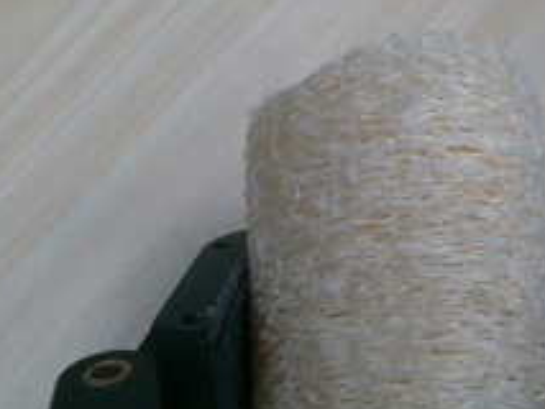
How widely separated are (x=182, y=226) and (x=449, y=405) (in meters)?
0.093

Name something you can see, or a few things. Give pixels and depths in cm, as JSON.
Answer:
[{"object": "desk", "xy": [1, 123], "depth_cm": 15.5}]

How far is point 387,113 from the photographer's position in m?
0.068

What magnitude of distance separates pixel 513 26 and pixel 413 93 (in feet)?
0.373

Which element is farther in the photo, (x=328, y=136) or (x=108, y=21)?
(x=108, y=21)

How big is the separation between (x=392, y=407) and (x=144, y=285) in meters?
0.087

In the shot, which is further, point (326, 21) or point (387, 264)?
point (326, 21)

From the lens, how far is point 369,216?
0.067 meters

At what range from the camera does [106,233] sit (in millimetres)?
141

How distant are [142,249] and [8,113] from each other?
52 mm

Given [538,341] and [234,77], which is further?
[234,77]

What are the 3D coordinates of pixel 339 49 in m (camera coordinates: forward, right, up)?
(0.159, 0.019, 0.044)

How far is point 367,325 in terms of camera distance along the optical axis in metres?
0.064

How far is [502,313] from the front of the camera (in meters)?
0.064

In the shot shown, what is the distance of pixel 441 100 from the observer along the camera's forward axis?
6.8 centimetres

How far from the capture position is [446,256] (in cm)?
6.5

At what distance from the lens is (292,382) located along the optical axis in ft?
0.221

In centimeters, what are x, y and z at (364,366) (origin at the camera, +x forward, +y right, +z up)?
(6.3, 1.1, -1.9)
